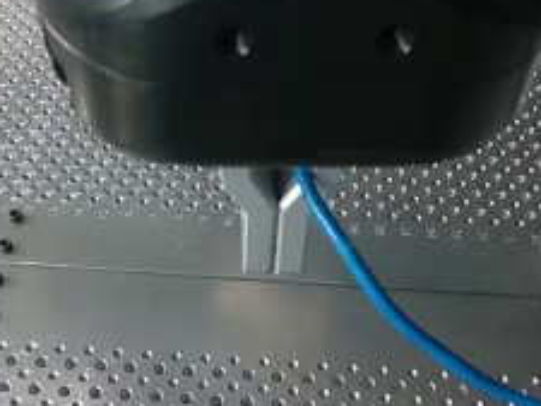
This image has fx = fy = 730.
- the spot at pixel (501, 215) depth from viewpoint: 0.601 m
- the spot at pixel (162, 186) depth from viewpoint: 0.596 m
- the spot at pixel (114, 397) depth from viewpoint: 0.468 m
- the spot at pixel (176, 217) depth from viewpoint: 0.575 m
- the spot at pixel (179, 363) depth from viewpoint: 0.488 m
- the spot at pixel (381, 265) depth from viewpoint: 0.558 m
